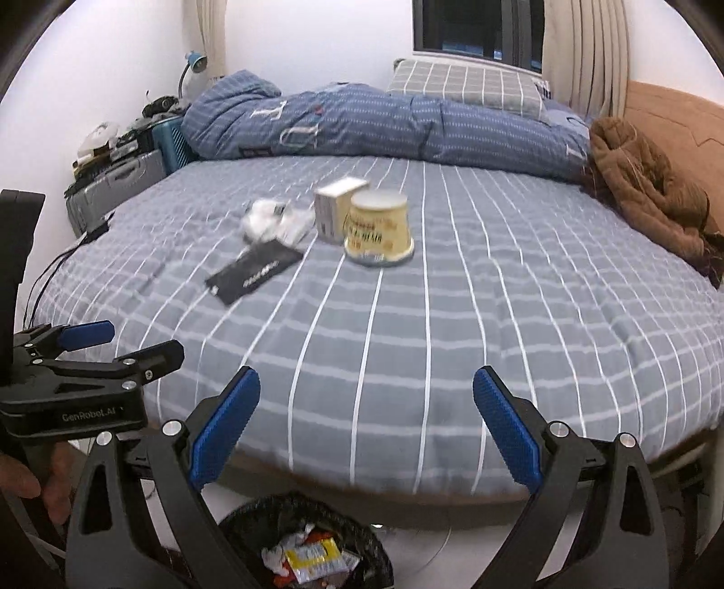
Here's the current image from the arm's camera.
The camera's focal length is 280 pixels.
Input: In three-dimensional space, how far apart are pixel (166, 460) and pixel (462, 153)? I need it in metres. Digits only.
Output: 0.913
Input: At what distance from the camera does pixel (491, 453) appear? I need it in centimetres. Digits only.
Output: 16.6
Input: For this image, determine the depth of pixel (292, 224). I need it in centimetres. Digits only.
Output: 37.1
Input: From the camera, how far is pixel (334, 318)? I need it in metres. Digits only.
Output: 0.244
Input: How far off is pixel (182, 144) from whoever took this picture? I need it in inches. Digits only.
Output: 35.3
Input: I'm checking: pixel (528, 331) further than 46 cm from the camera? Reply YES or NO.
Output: NO
